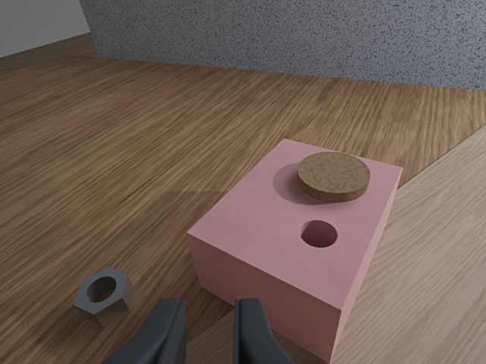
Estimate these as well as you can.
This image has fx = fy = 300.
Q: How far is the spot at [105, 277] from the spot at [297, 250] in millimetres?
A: roughly 142 millimeters
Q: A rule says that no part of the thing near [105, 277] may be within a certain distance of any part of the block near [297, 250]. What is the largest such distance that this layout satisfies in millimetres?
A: roughly 51 millimeters
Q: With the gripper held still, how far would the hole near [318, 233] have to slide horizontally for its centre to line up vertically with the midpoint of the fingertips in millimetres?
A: roughly 87 millimeters
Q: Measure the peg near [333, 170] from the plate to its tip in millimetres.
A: roughly 8 millimeters
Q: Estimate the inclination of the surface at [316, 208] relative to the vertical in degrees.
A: roughly 90 deg
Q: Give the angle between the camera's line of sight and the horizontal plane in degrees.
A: roughly 38 deg
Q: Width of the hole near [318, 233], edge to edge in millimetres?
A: roughly 22 millimeters
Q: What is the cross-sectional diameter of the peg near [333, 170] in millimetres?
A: roughly 49 millimeters
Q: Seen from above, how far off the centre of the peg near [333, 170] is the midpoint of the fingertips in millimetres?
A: roughly 139 millimeters
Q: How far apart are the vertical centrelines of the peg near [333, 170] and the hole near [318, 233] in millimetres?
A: roughly 53 millimeters
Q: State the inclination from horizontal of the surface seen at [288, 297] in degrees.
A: roughly 90 deg
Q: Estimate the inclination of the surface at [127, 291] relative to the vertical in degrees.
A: roughly 1 deg
